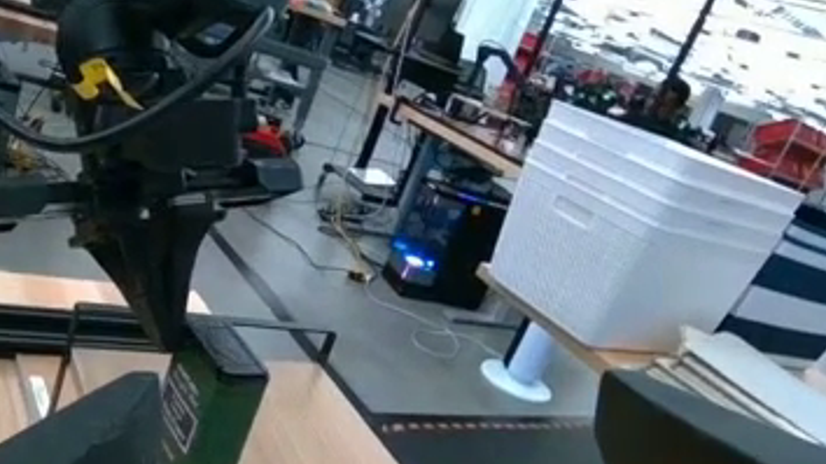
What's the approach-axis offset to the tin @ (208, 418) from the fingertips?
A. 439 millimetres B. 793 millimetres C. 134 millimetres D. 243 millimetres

D. 243 millimetres

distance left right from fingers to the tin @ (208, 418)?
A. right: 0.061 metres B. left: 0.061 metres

B. left: 0.061 metres

